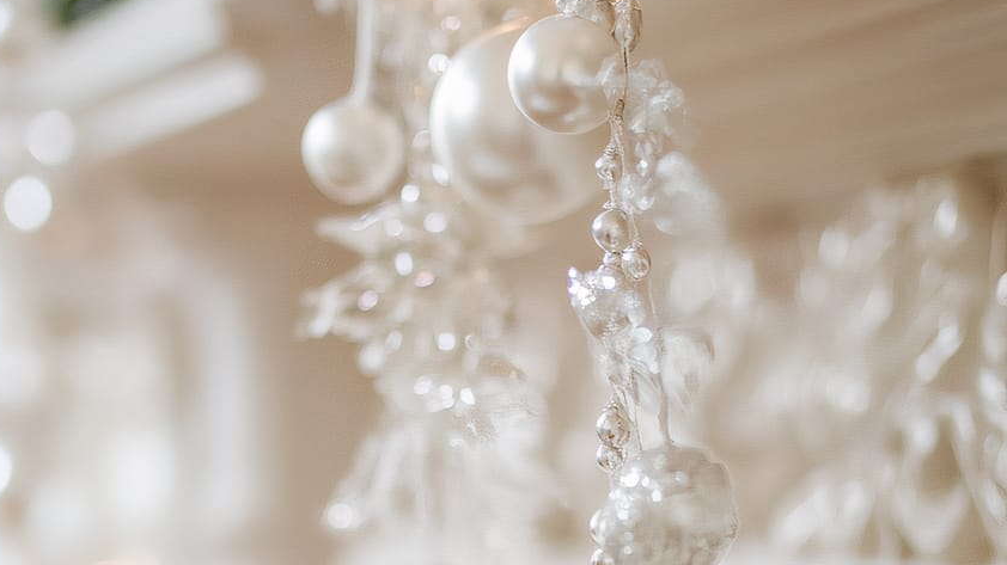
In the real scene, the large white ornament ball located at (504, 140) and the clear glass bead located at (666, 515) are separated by 14.2 centimetres, point to point.
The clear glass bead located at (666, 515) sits 67.8 centimetres from the camera.
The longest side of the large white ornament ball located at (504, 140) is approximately 5.9 centimetres.
